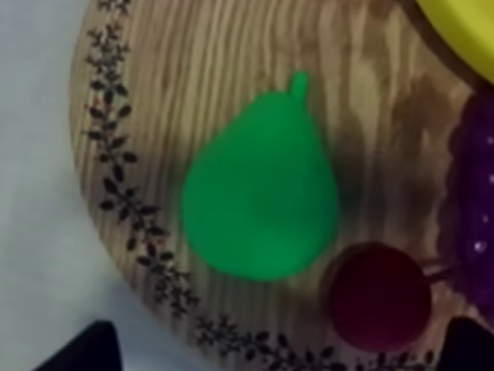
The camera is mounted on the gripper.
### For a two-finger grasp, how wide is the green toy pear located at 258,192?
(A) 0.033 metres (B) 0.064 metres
(B) 0.064 metres

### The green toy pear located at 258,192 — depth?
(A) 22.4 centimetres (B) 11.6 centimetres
(A) 22.4 centimetres

